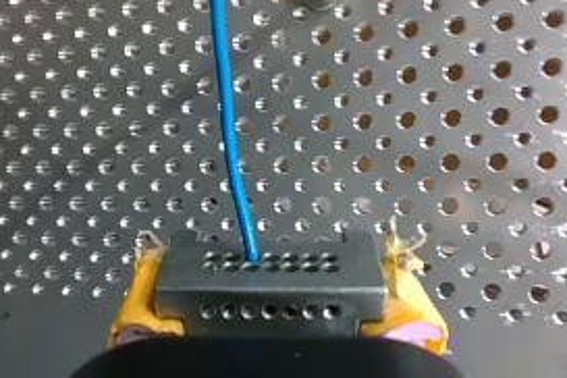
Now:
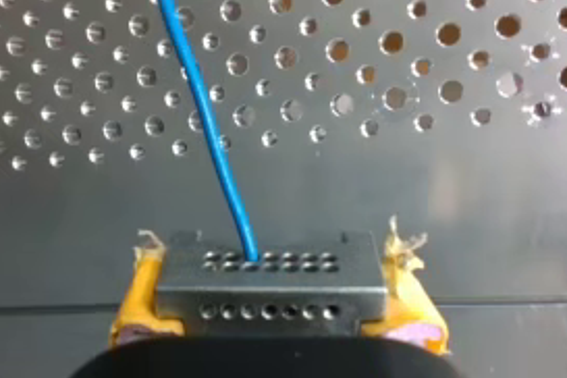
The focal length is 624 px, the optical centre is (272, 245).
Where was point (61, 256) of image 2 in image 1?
hidden
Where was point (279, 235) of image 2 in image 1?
hidden
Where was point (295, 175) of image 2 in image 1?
hidden
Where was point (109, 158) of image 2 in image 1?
hidden
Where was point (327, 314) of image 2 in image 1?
moved
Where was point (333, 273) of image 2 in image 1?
on the gripper
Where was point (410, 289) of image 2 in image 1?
on the gripper
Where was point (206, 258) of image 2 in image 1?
on the gripper
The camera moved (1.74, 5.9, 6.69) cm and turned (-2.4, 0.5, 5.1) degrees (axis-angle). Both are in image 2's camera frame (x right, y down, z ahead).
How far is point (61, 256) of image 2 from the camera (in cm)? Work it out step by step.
Match in image 1: hidden, so can't triangulate
Depth by eye ≈ 31.5 cm
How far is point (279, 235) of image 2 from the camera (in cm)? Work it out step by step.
Match in image 1: hidden, so can't triangulate
Depth by eye ≈ 28.2 cm
